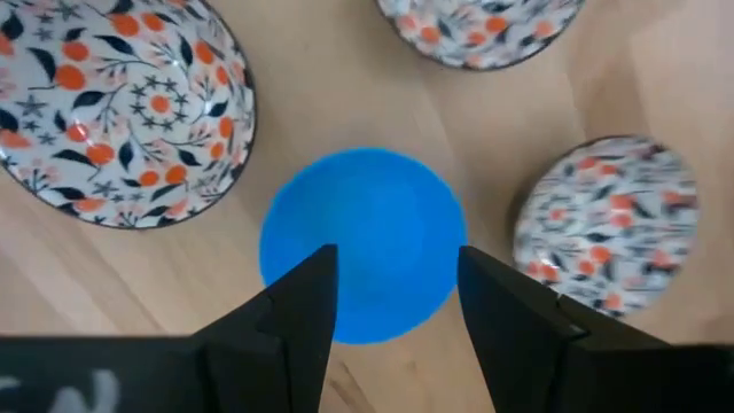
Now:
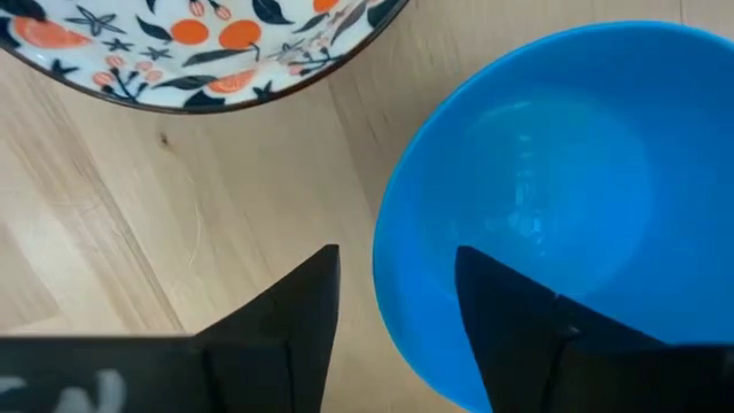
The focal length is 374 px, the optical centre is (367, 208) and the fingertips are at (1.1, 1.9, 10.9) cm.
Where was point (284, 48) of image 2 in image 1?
[199, 182]
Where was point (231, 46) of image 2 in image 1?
[172, 182]
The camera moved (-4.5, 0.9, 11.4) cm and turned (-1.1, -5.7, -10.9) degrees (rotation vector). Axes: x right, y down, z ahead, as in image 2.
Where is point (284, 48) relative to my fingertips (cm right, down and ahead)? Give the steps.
In image 1: (199, 182)
Lens distortion: small
Without the rotation = (199, 182) rotated by (1.1, 5.7, 10.9) degrees = (250, 149)
Shift in y = 149 - 48 = 101 px
Pixels from centre = 149 - 208 = -59 px
Depth = (focal length * move down - pixels from centre * move ahead) / shift = (374 * 0.9 - (-59) * 11.4) / 101 = (336.6 - (-672.6)) / 101 = 1009.2 / 101 = 10.0 cm
Right of the camera = (x - centre x) * depth / focal length = (284 - 367) * 10.0 / 374 = -2.2 cm
Down from the camera = (y - centre y) * depth / focal length = (48 - 208) * 10.0 / 374 = -4.3 cm
Offset = (right, down, depth) - fingertips = (-2.2, -4.3, 10.0) - (1.1, 1.9, 10.9) = (-3.3, -6.2, -0.9) cm
Between the fingers? no
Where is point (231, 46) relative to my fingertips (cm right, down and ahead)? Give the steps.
In image 1: (172, 182)
Lens distortion: small
Without the rotation = (172, 182) rotated by (1.1, 5.7, 10.9) degrees = (225, 145)
Shift in y = 145 - 46 = 99 px
Pixels from centre = 145 - 208 = -63 px
Depth = (focal length * move down - pixels from centre * move ahead) / shift = (374 * 0.9 - (-63) * 11.4) / 99 = (336.6 - (-718.2)) / 99 = 1054.8 / 99 = 10.7 cm
Right of the camera = (x - centre x) * depth / focal length = (231 - 367) * 10.7 / 374 = -3.9 cm
Down from the camera = (y - centre y) * depth / focal length = (46 - 208) * 10.7 / 374 = -4.6 cm
Offset = (right, down, depth) - fingertips = (-3.9, -4.6, 10.7) - (1.1, 1.9, 10.9) = (-5.0, -6.5, -0.2) cm
Between the fingers? no
